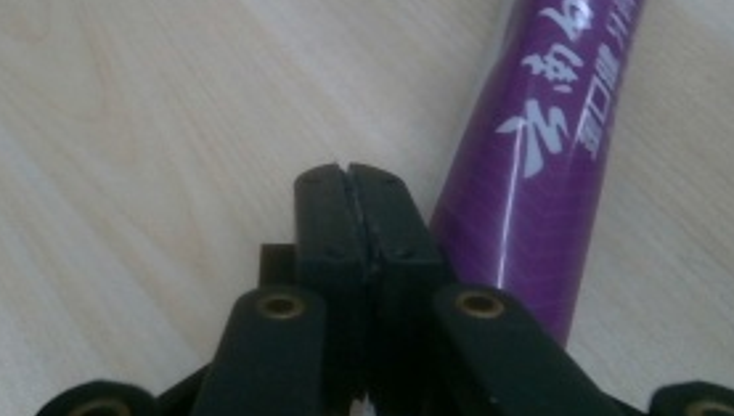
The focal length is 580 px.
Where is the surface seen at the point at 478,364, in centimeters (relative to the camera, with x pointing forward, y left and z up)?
(6.3, -1.1, -1.6)

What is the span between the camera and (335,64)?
0.470 feet

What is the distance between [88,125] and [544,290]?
0.361 feet

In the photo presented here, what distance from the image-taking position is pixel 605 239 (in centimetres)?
13.5

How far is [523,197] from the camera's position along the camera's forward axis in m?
0.116

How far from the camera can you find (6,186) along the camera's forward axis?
0.131 metres

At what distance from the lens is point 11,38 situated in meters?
0.142

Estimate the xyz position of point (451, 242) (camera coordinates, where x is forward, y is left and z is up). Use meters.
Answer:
(0.096, -0.013, -0.005)

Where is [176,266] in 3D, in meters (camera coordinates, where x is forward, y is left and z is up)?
(0.128, 0.044, -0.013)

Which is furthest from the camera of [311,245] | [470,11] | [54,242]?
[470,11]

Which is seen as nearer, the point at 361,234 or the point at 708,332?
the point at 361,234

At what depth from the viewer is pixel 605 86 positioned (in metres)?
0.121

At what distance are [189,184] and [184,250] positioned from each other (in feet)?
0.052

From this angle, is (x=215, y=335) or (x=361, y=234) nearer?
(x=361, y=234)

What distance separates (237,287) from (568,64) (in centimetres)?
8.4

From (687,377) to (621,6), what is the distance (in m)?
0.076

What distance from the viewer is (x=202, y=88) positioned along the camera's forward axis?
0.460ft

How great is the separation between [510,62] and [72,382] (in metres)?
0.117

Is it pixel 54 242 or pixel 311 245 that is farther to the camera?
pixel 54 242

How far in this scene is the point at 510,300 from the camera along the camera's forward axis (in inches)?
2.94

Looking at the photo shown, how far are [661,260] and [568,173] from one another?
34mm

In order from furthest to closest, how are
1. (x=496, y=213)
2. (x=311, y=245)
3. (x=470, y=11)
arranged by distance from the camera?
(x=470, y=11) > (x=496, y=213) > (x=311, y=245)

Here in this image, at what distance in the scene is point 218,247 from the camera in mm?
130
